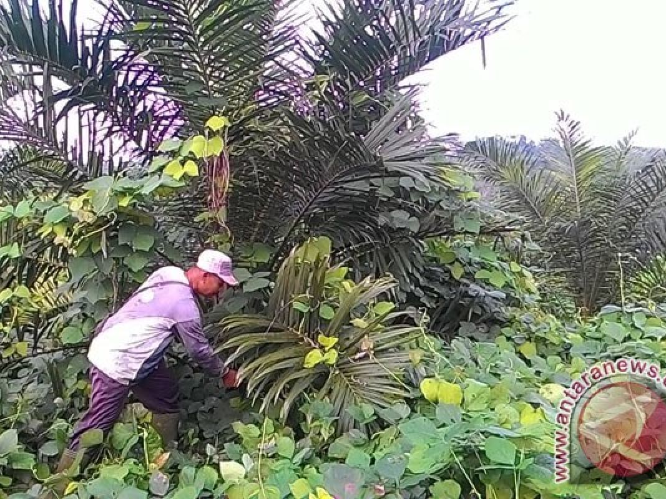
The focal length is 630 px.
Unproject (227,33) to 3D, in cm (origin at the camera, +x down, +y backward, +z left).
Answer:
(-86, -249, 42)

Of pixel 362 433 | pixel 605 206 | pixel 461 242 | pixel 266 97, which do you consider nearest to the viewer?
pixel 362 433

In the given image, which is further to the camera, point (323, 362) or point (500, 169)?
point (500, 169)

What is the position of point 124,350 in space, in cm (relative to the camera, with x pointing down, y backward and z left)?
(36, -222, 74)

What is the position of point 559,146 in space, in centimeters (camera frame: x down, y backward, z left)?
(-82, -503, -181)

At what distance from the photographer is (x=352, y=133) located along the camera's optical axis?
2535 mm

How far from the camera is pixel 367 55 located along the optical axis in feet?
8.90

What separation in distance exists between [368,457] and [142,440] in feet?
3.42

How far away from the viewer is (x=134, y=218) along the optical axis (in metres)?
2.40

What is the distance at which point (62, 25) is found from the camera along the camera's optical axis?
2.42 metres

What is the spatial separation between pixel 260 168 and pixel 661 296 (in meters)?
3.05

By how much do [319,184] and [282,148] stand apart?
0.22m

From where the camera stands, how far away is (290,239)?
9.50 ft

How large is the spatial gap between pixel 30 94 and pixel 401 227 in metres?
1.81

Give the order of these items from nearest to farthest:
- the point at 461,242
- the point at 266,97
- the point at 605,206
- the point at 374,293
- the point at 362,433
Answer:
the point at 362,433 < the point at 374,293 < the point at 266,97 < the point at 461,242 < the point at 605,206

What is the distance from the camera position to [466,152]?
13.8 feet

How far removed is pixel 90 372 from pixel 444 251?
1812 millimetres

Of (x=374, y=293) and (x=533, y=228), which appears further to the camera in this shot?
(x=533, y=228)

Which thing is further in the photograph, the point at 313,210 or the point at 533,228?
the point at 533,228

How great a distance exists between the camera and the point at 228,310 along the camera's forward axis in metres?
2.55

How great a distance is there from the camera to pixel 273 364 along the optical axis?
2208 millimetres

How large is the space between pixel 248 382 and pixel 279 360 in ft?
0.45

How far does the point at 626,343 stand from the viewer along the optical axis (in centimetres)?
236
